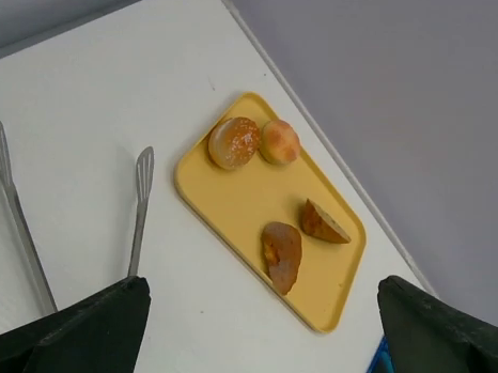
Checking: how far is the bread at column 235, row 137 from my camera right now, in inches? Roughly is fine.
19 in

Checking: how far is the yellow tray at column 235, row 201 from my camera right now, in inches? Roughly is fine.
20 in

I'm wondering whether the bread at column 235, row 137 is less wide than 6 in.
Yes

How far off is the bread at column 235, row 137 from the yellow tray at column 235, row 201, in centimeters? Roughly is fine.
8 cm

